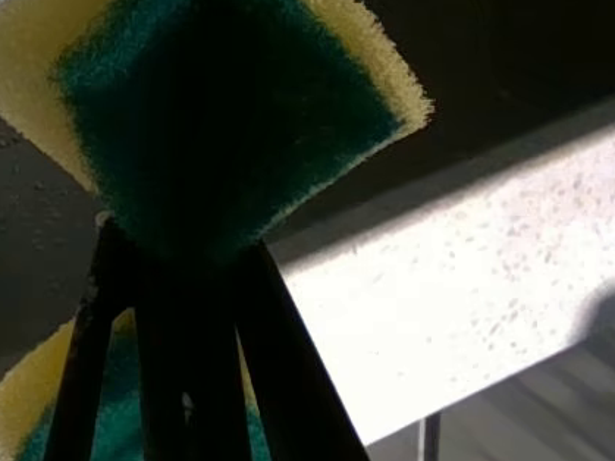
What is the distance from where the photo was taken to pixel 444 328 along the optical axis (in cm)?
35.0

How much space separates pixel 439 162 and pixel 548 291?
76 millimetres

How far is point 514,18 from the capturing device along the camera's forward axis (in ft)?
1.315

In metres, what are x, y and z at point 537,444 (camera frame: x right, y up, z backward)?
(0.212, -0.205, -0.967)

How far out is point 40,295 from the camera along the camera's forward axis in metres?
0.290

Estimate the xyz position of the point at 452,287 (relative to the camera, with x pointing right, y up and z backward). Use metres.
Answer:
(0.047, -0.020, -0.341)

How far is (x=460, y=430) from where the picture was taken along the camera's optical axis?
108.6 cm

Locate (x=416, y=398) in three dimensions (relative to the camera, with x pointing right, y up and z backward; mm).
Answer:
(38, -62, -362)

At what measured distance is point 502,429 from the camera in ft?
3.334

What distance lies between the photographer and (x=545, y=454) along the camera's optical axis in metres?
0.963

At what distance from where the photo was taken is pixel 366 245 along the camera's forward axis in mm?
308

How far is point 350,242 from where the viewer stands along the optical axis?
0.304 metres

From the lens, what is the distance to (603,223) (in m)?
0.370
